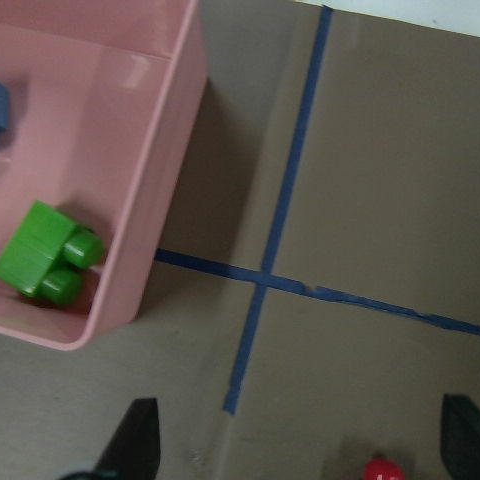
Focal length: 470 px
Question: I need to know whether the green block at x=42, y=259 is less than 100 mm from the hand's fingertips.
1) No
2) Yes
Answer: 1) No

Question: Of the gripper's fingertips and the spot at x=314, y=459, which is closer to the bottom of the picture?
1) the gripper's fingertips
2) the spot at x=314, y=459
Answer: 2) the spot at x=314, y=459

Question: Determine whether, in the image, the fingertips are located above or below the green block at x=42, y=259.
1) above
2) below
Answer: 2) below

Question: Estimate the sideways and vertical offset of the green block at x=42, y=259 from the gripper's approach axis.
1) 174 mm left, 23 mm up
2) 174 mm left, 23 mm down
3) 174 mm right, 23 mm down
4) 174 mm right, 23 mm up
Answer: 1) 174 mm left, 23 mm up

